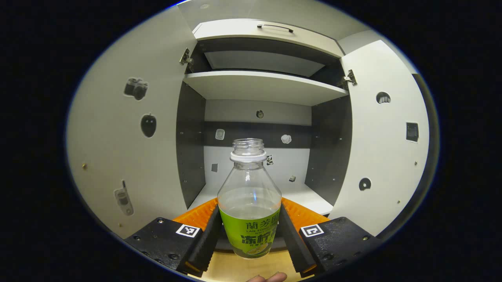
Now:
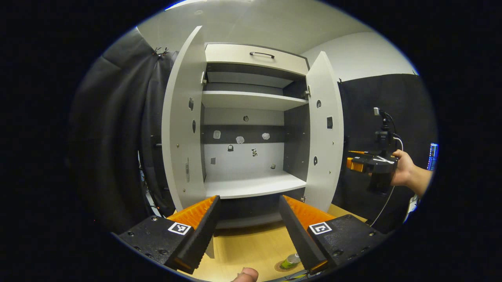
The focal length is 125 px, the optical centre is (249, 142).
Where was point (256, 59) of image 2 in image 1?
[266, 31]
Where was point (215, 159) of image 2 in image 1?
[217, 165]
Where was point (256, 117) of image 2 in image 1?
[273, 113]
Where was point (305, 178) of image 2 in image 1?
[333, 201]
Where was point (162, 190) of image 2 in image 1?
hidden
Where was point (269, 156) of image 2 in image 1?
[288, 165]
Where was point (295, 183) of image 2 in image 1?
[317, 205]
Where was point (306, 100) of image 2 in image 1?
[344, 90]
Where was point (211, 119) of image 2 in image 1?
[214, 114]
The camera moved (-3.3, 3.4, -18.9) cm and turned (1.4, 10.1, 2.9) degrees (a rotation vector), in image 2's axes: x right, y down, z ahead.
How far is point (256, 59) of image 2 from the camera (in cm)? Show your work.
Match in image 1: (266, 31)
Lens distortion: too large to triangulate
Depth by eye ≈ 42.6 cm
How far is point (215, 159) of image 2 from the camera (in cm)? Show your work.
Match in image 1: (217, 165)
Lens distortion: small
With the camera's turn undone = (217, 165) rotated by (-1.4, -10.1, -2.9) degrees = (193, 172)
Parallax in x = 193 - 215 = -22 px
Pixels from centre = 193 - 249 = -56 px
Depth = (focal length · move right - pixels from centre · move ahead) / parallax = (125 · (-3.3) - (-56) · (-18.9)) / (-22) = (-412.5 - 1058.4) / (-22) = -1470.9 / (-22) = 66.9 cm
